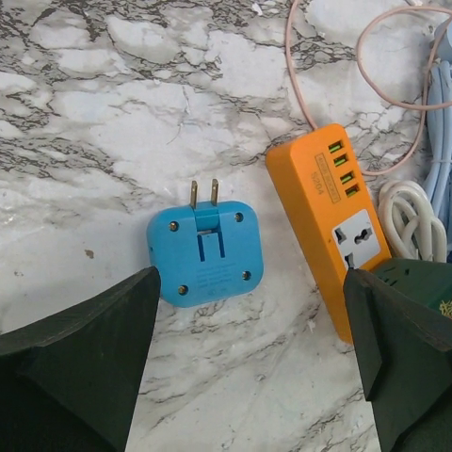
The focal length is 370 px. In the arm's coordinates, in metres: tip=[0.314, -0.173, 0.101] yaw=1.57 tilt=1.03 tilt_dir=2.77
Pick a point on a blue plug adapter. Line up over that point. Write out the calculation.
Blue plug adapter: pixel (204, 244)
Going straight down, the gripper lands at: (196, 269)
Offset right in the image ≈ 0.005 m
Offset up in the image ≈ 0.014 m
Image right, in the arm's axes = (cos(yaw), sin(yaw)) = (cos(1.57), sin(1.57)) = (0.001, 1.000)
Image up, in the arm's axes = (-sin(yaw), cos(yaw)) = (-1.000, 0.001)
Move = offset right × image right + offset up × image up = 0.005 × (0.001, 1.000) + 0.014 × (-1.000, 0.001) = (-0.014, 0.005) m
New position = tip + move = (0.314, -0.173) + (-0.014, 0.005) = (0.300, -0.168) m
Length of the move = √((-0.014)² + 0.005²) = 0.015 m
Already lined up (within 0.02 m)? 0.015 < 0.02, so yes
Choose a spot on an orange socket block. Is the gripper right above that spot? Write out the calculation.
Orange socket block: pixel (315, 171)
Going straight down, the gripper lands at: (196, 269)
Offset right in the image ≈ 0.072 m
Offset up in the image ≈ 0.059 m
Image right, in the arm's axes = (cos(yaw), sin(yaw)) = (cos(1.57), sin(1.57)) = (0.001, 1.000)
Image up, in the arm's axes = (-sin(yaw), cos(yaw)) = (-1.000, 0.001)
Move = offset right × image right + offset up × image up = 0.072 × (0.001, 1.000) + 0.059 × (-1.000, 0.001) = (-0.059, 0.072) m
New position = tip + move = (0.314, -0.173) + (-0.059, 0.072) = (0.255, -0.101) m
Length of the move = √((-0.059)² + 0.072²) = 0.093 m
Lined up (within 0.02 m)? 0.093 ≥ 0.02, so no
